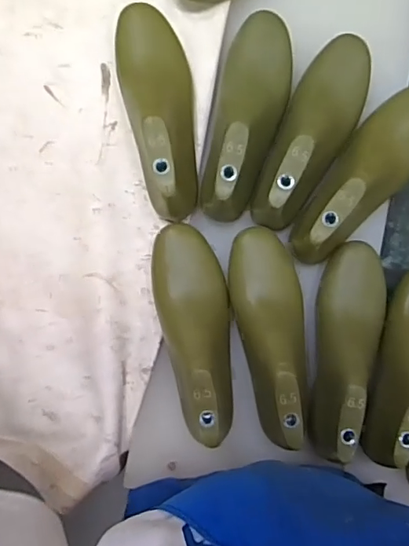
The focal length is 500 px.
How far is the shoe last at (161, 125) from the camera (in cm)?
53.5
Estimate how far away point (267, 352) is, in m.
0.50
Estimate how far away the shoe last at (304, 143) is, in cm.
54.4
